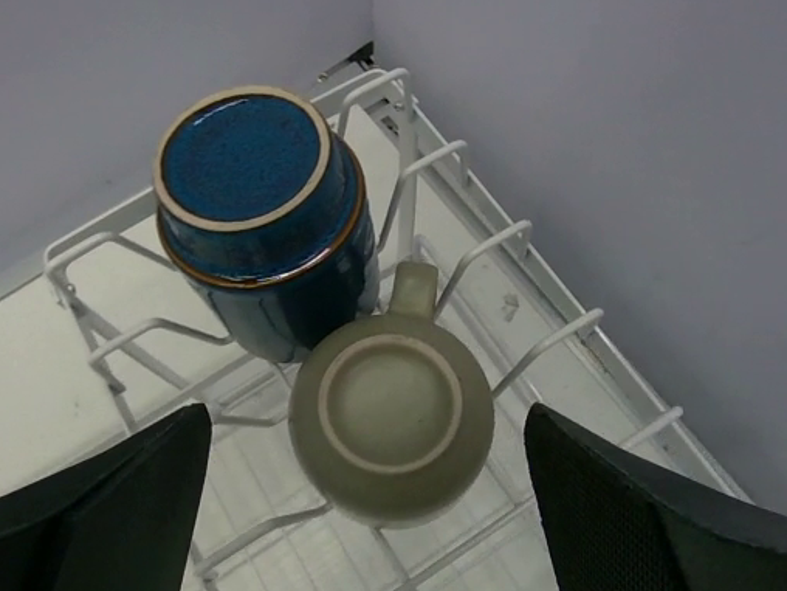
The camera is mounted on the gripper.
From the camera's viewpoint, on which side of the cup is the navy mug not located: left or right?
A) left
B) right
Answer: B
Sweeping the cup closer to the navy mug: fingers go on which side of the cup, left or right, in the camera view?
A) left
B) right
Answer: B
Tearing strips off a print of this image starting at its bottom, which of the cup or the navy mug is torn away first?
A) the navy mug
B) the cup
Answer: B
